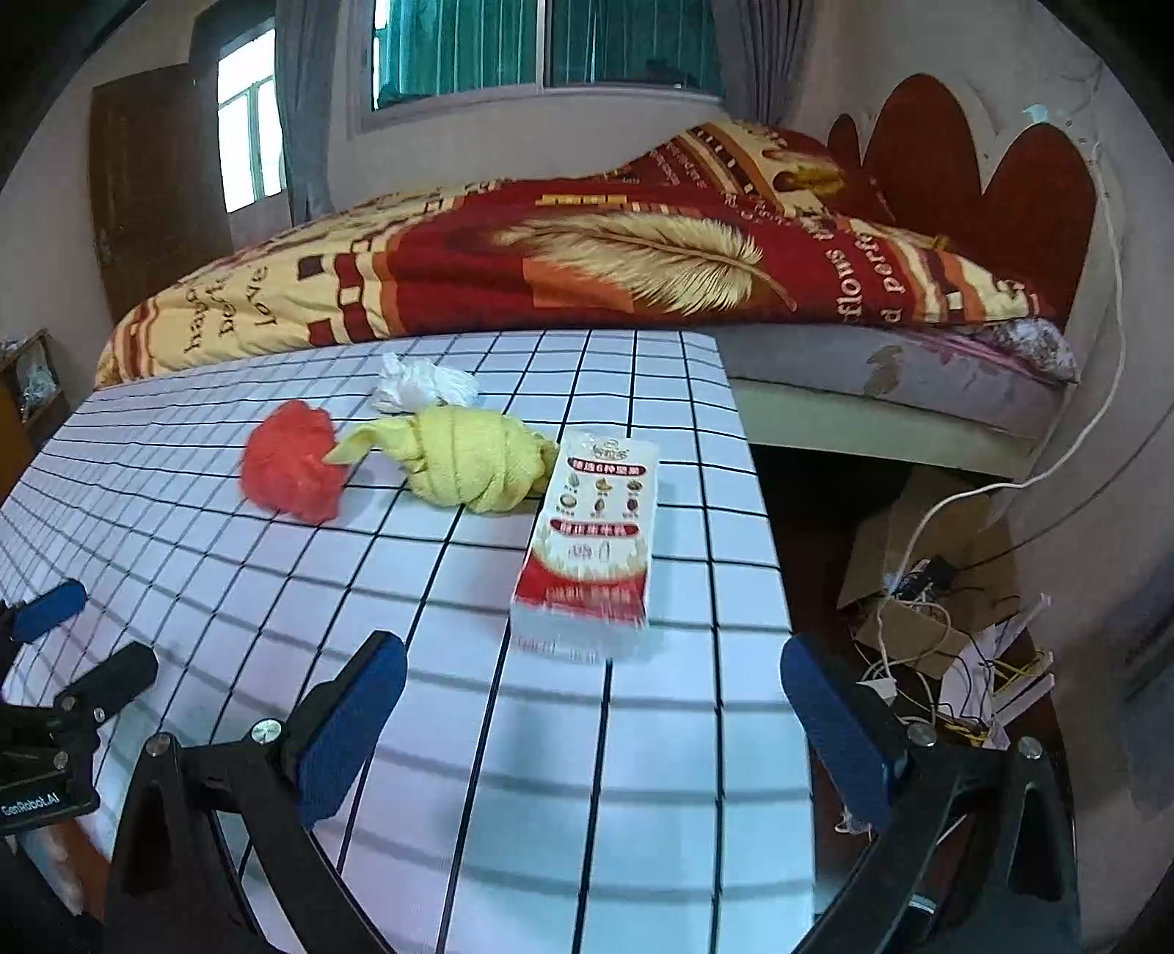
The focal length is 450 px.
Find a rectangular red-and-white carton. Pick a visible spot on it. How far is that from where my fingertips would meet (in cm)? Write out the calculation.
Where the fingertips would meet: at (595, 630), depth ≈ 12.9 cm
Rectangular red-and-white carton: at (580, 591), depth ≈ 16.7 cm
Forward = object depth − fingertip depth = 16.7 − 12.9 = 3.8 cm
Right of the fingertips ≈ -0.5 cm
Down from the fingertips ≈ -0.5 cm
Total distance = √(forward² + right² + down²) = √(3.8² + (-0.5)² + (-0.5)²) = 3.9 cm
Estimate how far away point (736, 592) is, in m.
0.205
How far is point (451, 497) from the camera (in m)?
0.234
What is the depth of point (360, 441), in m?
0.210
